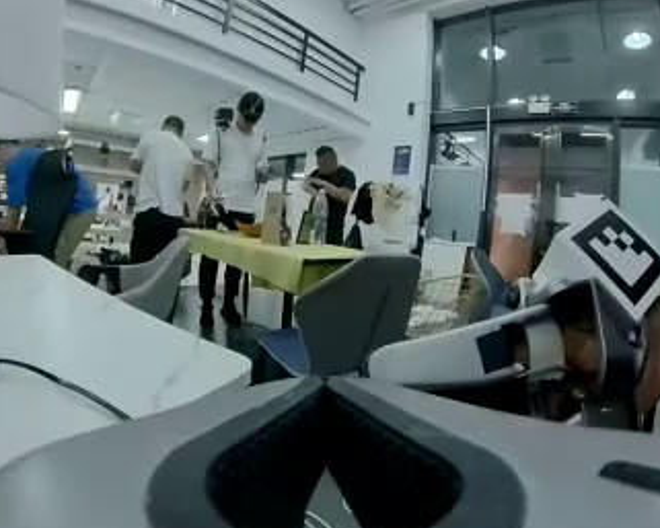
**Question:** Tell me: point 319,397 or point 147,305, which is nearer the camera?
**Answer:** Point 319,397.

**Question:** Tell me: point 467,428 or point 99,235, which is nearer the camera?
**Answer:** Point 467,428.

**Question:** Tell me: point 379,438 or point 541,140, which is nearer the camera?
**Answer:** Point 379,438.

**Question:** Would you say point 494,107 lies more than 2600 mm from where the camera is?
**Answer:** Yes.

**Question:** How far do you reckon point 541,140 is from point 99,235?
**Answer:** 5302 mm.

